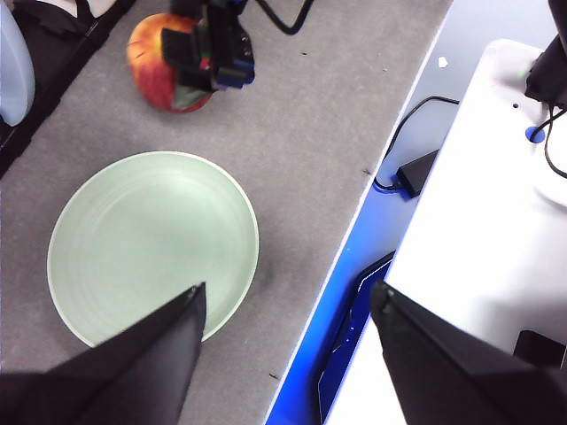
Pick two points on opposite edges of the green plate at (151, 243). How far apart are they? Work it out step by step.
Actual span ≈ 20.0 cm
Edge pixels: (47, 253), (259, 241)
Apparent span = √((259 − 47)² + (253 − 241)²) = 212 px
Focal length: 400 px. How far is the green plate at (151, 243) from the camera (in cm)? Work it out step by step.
Distance = focal length × actual span ÷ apparent span = 400 × 20.0 ÷ 212 = 37.7 cm
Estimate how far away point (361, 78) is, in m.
0.451
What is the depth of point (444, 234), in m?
0.389
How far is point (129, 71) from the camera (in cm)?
47.0
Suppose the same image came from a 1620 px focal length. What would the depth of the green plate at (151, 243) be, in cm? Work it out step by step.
Distance = focal length × actual span ÷ apparent span = 1620 × 20.0 ÷ 212 = 152.8 cm
